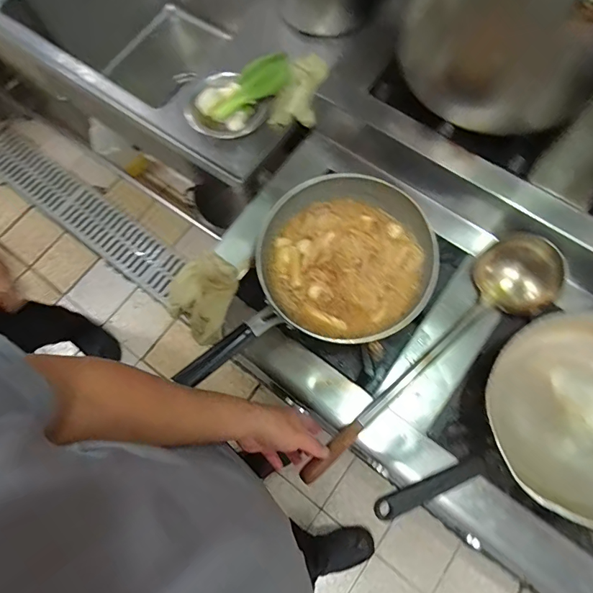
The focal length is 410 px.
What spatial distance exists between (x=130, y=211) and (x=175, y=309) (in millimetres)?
1196

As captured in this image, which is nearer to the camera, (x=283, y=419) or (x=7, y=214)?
(x=283, y=419)

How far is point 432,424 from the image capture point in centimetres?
66.0

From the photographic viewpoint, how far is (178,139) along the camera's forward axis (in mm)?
793

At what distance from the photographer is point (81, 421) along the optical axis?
0.41 metres

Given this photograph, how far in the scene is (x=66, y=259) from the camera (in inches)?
67.09

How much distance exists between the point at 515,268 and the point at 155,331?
1.28 metres

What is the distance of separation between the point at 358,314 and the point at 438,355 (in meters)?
0.15

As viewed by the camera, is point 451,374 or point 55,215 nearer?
point 451,374

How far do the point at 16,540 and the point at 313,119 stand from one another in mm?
773

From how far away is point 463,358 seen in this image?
68.3 centimetres

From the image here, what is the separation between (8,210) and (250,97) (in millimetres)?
1519

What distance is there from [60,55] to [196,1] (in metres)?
0.57

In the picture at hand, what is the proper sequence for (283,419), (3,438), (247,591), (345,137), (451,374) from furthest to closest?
(345,137) → (451,374) → (283,419) → (247,591) → (3,438)

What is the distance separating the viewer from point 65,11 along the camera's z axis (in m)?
1.11

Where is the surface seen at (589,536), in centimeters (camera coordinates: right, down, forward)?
(42.0, 34.4, 59.4)

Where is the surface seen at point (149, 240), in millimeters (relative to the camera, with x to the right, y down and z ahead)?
(-603, -229, 1698)

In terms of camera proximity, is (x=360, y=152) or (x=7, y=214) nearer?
(x=360, y=152)

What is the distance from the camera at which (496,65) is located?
604 mm

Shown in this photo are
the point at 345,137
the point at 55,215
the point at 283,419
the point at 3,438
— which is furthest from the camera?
the point at 55,215

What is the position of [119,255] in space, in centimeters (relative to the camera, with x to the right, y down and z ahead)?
(-72.5, -17.0, 169.8)

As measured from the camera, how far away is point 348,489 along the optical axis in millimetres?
1378

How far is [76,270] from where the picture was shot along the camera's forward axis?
5.495 ft
